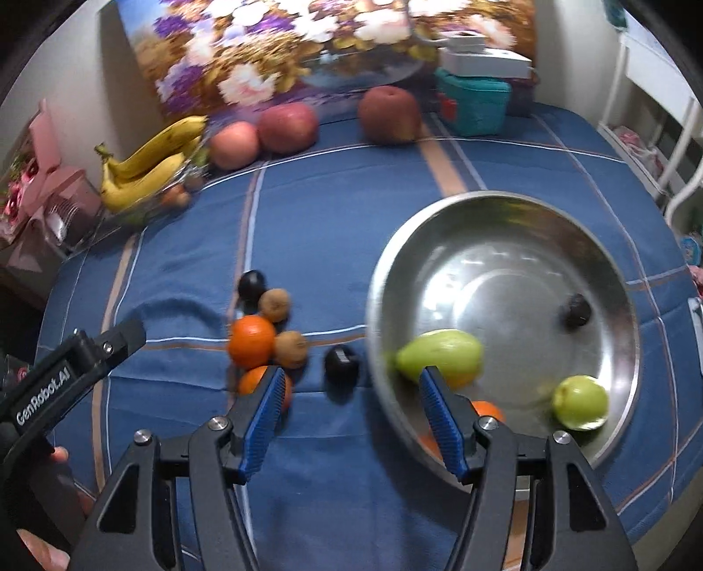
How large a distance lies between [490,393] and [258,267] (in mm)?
220

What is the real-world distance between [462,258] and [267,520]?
260mm

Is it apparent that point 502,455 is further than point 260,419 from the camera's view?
No

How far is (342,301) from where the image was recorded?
21.0 centimetres

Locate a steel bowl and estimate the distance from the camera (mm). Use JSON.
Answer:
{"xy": [505, 211], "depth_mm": 198}

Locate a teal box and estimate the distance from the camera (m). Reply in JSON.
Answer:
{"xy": [472, 106], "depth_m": 0.237}

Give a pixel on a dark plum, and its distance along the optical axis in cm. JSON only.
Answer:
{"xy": [577, 310], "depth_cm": 15.9}

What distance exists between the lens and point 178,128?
237mm

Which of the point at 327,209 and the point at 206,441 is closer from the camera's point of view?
the point at 206,441

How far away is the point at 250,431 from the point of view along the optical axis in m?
0.072

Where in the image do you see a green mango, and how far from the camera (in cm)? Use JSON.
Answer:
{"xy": [440, 354], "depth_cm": 15.0}

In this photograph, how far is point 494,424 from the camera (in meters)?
0.072

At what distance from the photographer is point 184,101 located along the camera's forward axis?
10.27 inches

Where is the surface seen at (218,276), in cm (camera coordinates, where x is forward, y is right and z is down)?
(24.1, -12.9, -2.5)

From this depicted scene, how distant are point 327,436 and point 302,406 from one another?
28mm

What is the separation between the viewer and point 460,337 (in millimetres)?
153

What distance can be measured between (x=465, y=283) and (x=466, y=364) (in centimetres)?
8.0

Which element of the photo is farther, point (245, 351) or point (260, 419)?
point (245, 351)

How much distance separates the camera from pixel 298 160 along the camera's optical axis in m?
0.294

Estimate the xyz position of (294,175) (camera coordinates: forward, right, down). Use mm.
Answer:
(281, -64, -145)

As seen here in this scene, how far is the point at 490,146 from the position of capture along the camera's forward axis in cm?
26.5

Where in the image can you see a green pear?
[580,402]
